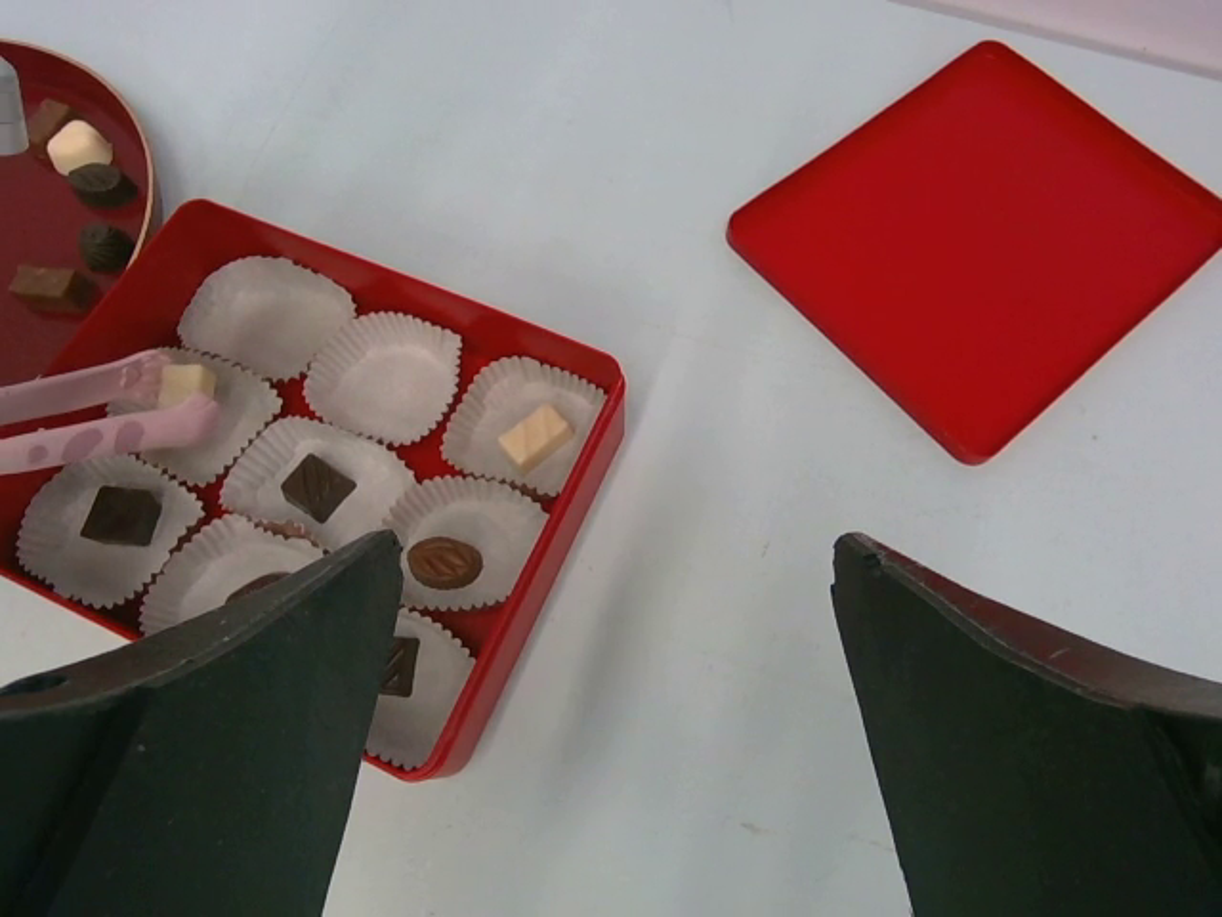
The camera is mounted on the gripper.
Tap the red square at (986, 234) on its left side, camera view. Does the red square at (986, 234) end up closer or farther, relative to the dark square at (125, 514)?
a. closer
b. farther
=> b
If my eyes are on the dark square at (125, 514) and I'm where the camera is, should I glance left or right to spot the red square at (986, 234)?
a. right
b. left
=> a
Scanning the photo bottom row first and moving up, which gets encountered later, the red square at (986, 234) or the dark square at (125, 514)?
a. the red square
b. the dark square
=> a
